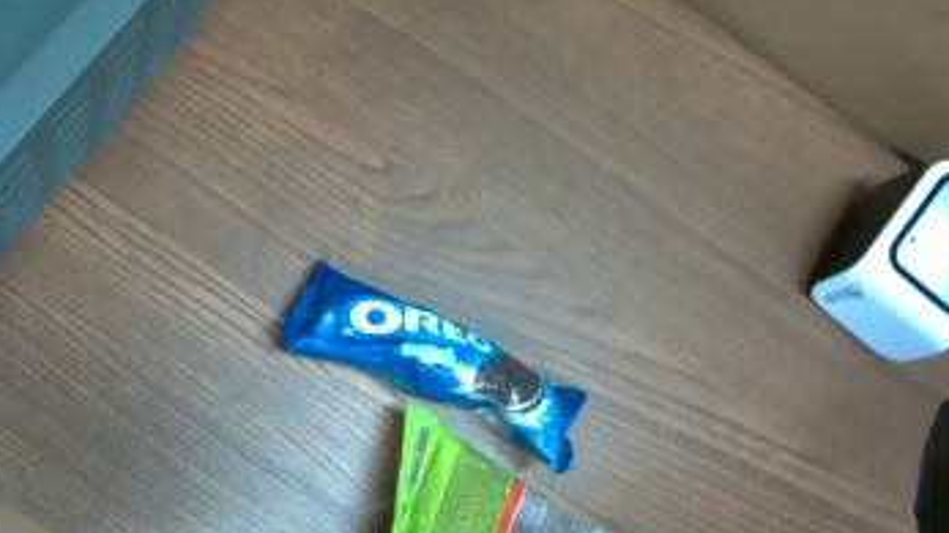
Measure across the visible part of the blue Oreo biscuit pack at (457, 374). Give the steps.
Physical span ≈ 18.0 cm
Edge pixels: (297, 301), (571, 426)
Apparent span = √((571 − 297)² + (426 − 301)²) = 301 px
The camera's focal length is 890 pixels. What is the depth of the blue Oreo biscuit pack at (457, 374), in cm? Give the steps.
Depth = focal length × physical span ÷ apparent span = 890 × 18.0 ÷ 301 = 53.2 cm
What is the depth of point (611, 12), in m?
0.685
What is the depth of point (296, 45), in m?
0.599
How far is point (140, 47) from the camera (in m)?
0.422
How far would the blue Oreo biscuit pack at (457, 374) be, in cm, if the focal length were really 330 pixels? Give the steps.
Depth = focal length × physical span ÷ apparent span = 330 × 18.0 ÷ 301 = 19.7 cm
